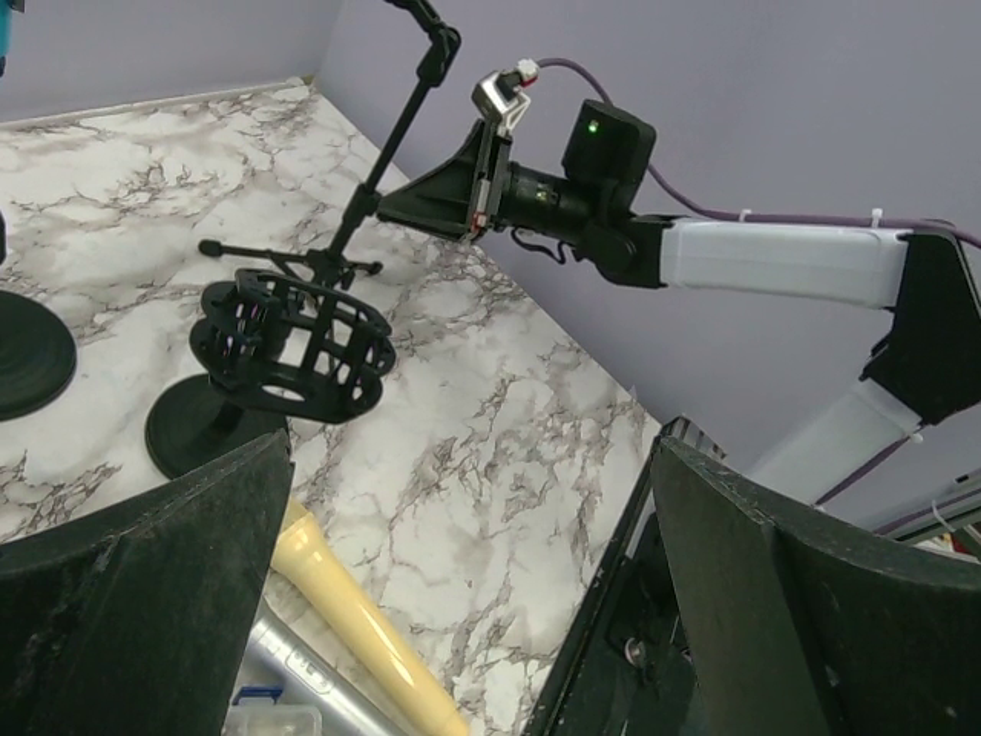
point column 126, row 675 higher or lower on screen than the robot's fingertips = Lower.
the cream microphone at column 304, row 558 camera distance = 0.437 m.
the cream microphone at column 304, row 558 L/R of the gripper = Left.
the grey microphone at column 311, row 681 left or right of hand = Left.
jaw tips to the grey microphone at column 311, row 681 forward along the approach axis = 0.018 m.
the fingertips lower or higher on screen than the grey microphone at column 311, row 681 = Higher.
